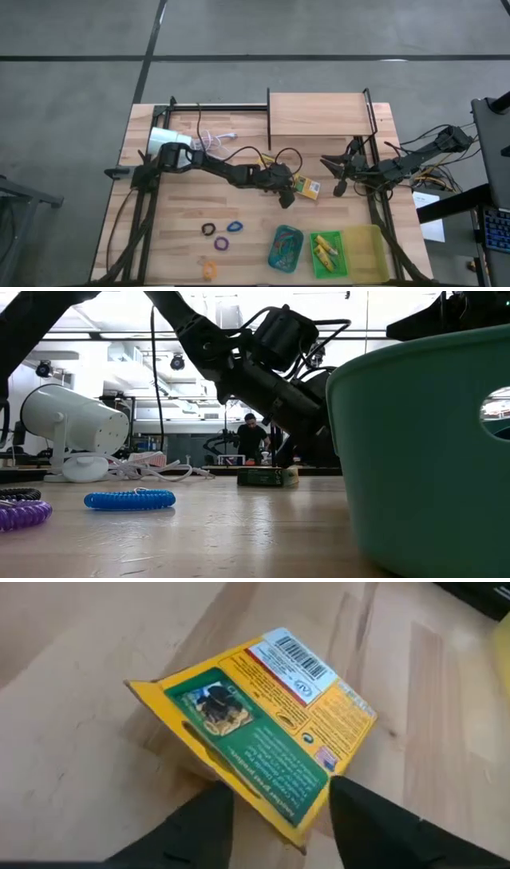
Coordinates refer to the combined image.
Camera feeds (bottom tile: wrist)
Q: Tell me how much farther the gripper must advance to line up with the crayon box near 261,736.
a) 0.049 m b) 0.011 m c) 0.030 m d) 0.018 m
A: c) 0.030 m
